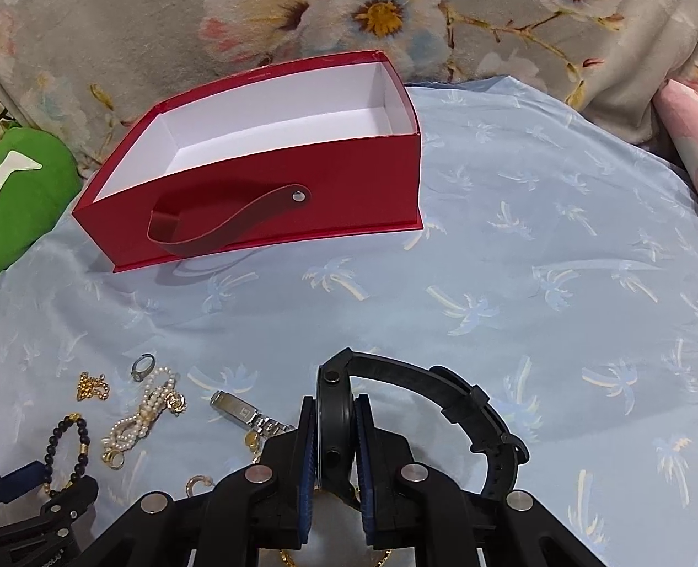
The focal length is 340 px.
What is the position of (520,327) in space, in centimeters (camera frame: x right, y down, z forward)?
(11.7, 2.7, 21.1)

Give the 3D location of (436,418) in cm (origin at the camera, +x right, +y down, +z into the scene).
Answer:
(5.0, 7.4, 17.5)

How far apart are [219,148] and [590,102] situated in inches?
22.82

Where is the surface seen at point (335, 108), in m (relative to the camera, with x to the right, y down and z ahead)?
(-0.017, -0.245, 0.434)

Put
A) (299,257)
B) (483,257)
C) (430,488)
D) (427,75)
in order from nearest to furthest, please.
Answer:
(430,488)
(483,257)
(299,257)
(427,75)

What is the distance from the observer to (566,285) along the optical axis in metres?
0.233

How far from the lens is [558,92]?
1.394ft

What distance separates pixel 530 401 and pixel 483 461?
4.8 cm

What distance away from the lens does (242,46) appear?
1.338ft

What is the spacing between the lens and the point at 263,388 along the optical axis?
20.0 centimetres

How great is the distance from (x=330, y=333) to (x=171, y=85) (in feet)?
1.690

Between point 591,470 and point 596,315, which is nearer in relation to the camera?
point 591,470

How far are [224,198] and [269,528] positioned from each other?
0.251m

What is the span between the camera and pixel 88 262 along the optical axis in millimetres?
337

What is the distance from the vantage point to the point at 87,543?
0.121 m

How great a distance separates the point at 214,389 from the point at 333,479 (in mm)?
138

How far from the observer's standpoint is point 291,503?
0.062 meters

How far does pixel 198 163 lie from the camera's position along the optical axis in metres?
0.418

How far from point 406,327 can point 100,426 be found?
23.4 centimetres

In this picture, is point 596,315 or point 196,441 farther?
point 596,315

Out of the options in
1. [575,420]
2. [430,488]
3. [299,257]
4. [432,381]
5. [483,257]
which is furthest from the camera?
[299,257]

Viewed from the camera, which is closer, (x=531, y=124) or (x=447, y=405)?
(x=447, y=405)

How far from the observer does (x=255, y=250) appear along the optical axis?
0.298 m
